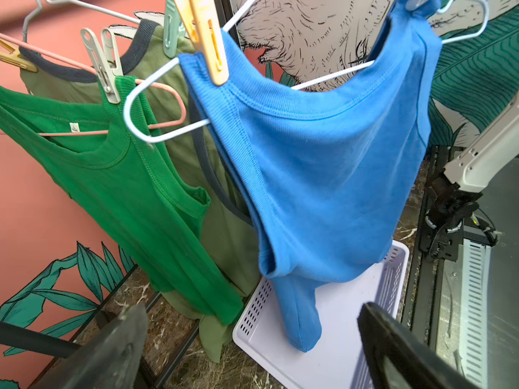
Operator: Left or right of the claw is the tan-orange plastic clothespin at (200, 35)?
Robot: left
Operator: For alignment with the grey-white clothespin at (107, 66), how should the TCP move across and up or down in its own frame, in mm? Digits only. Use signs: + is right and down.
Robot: (-120, -91)
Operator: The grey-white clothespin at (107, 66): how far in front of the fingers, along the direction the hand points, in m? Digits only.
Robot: 0.146
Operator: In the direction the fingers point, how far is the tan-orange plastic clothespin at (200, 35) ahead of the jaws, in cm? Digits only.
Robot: 10.0
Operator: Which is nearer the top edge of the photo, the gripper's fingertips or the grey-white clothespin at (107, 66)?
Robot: the grey-white clothespin at (107, 66)
